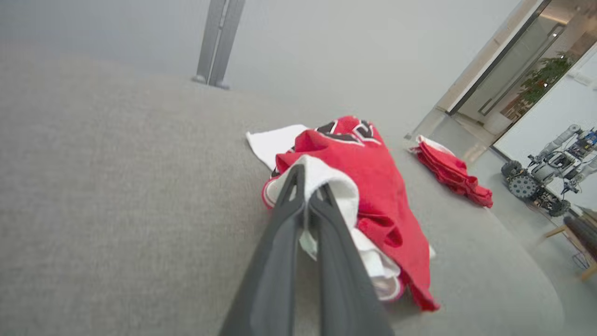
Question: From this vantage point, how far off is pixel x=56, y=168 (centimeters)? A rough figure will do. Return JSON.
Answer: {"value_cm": 16}

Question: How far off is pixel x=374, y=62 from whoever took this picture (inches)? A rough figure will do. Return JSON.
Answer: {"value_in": 32}

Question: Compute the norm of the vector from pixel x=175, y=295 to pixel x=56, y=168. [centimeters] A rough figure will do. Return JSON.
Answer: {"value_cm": 13}

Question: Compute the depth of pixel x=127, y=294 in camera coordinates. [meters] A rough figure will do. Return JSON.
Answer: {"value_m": 0.13}

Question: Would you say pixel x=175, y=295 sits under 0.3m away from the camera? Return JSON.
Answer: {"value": true}

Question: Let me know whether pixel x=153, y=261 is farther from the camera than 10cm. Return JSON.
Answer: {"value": true}

